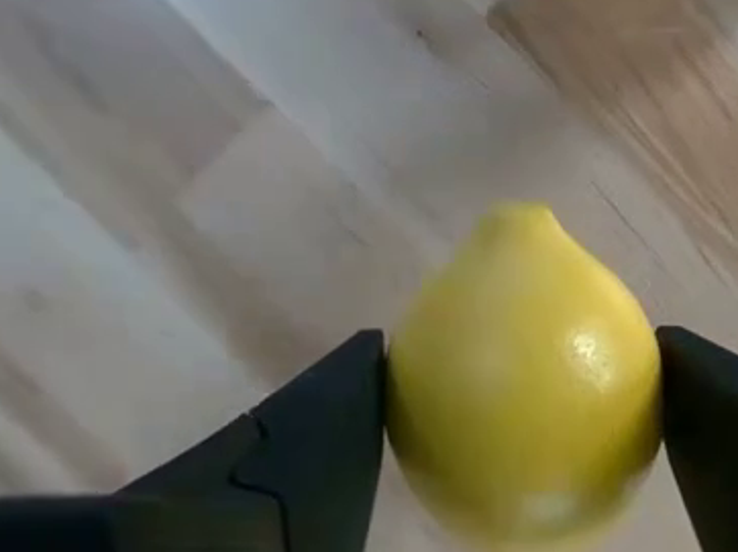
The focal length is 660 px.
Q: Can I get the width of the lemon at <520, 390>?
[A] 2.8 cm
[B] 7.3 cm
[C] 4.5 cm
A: [C]
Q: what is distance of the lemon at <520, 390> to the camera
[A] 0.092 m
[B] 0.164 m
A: [A]
